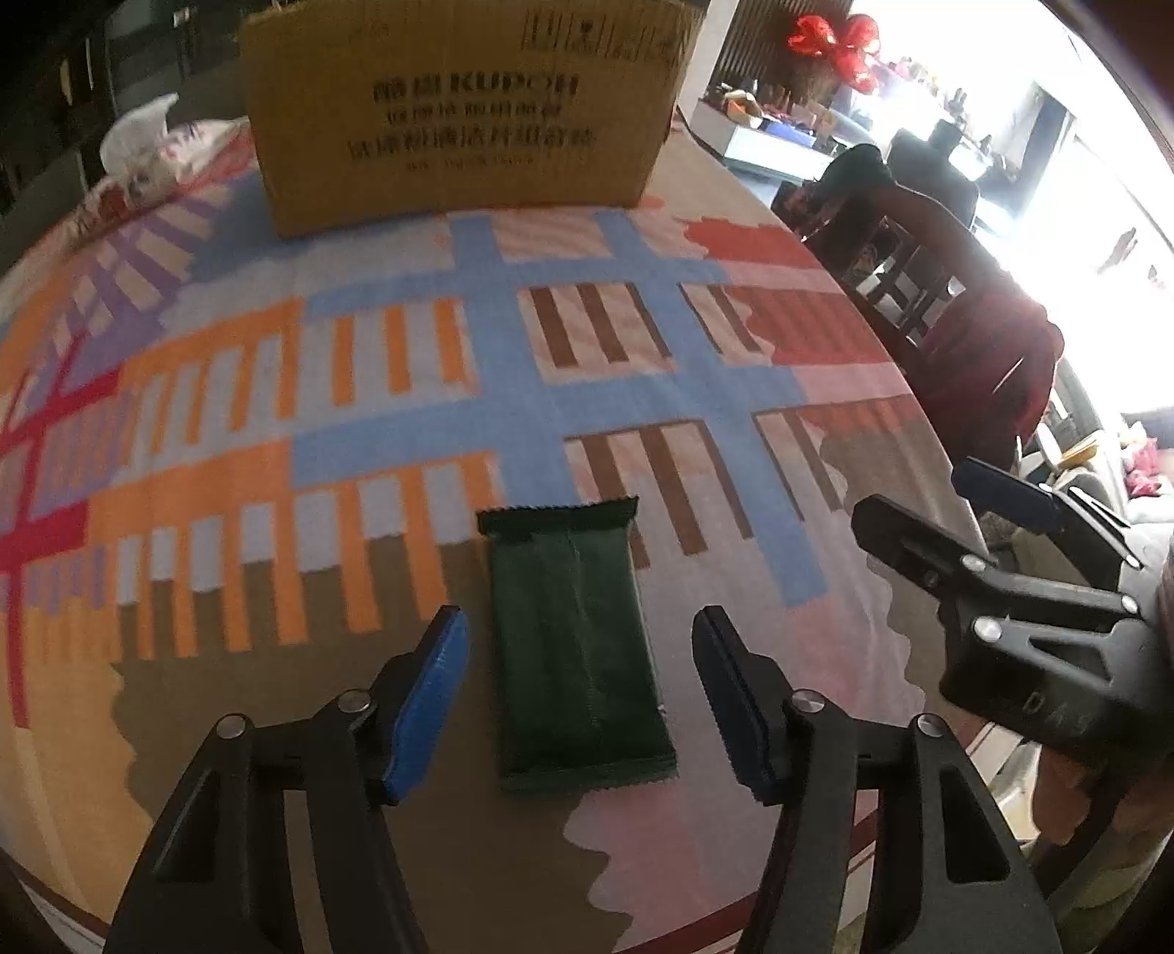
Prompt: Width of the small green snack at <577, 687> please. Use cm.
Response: 4.5

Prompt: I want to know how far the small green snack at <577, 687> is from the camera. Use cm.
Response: 12.5

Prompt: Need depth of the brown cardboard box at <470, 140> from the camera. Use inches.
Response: 7.0

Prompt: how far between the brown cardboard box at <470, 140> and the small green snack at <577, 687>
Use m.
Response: 0.258

